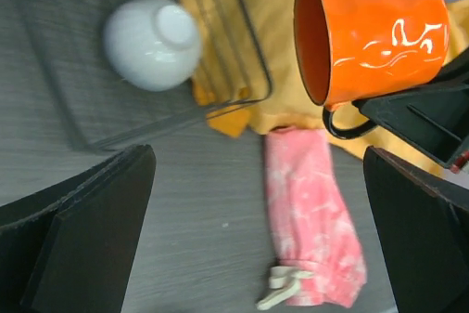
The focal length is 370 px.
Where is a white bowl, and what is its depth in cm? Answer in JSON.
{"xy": [151, 36], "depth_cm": 40.8}
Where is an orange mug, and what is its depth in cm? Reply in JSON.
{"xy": [372, 32], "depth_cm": 22.4}
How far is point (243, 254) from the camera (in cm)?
51.9
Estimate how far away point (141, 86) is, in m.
0.439
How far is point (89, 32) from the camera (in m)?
0.436
